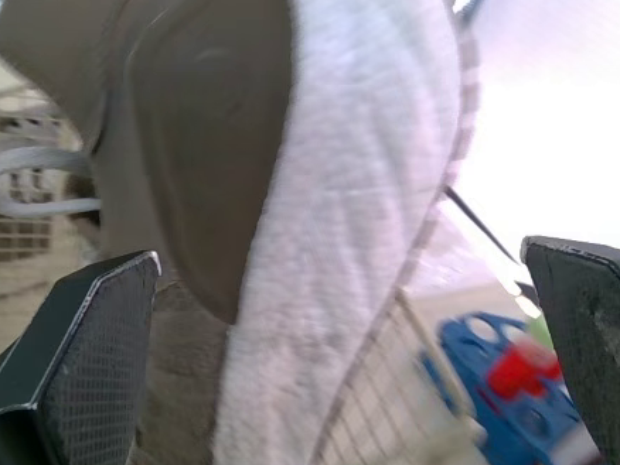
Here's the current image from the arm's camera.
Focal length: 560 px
Looking through the camera, point <603, 443> is about 7.9 cm away.
Measured point to point, point <140, 369> and point <549, 280> are 7.1 cm apart.
Between point <47, 421> and point <140, 369>, the one that lies farther from the camera is point <140, 369>.
The distance from the camera to point <549, 280> is 9.4 cm.
